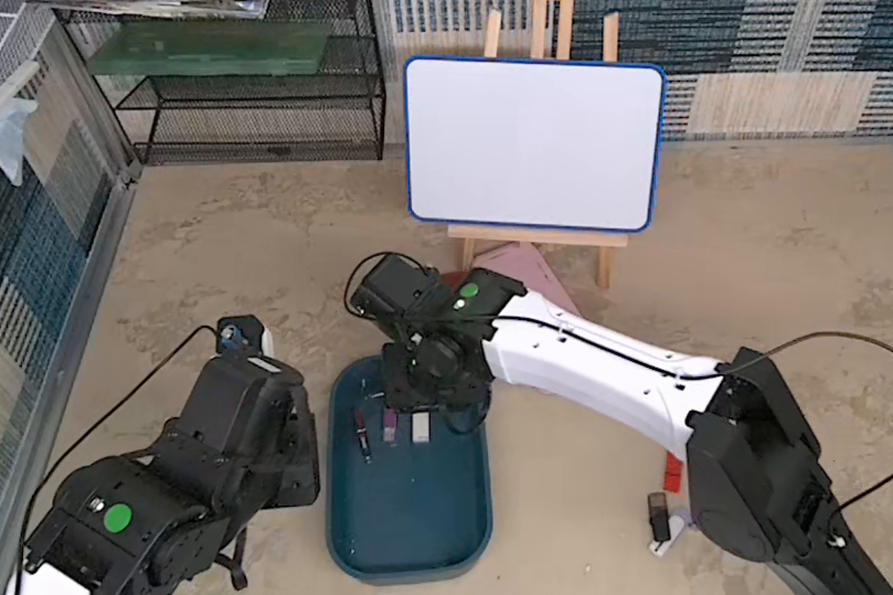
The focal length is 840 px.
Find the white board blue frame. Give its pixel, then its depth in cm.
(594, 160), 97.5 cm
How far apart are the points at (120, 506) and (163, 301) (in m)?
0.642
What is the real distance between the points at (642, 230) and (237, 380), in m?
0.613
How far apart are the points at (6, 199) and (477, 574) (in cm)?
68.8
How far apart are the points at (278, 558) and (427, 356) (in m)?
0.344
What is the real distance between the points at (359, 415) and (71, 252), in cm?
49.0
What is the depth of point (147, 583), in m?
0.460
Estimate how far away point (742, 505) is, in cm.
54.6
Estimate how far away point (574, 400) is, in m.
0.631
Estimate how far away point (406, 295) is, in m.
0.729
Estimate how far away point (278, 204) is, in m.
1.172
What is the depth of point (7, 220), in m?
0.985
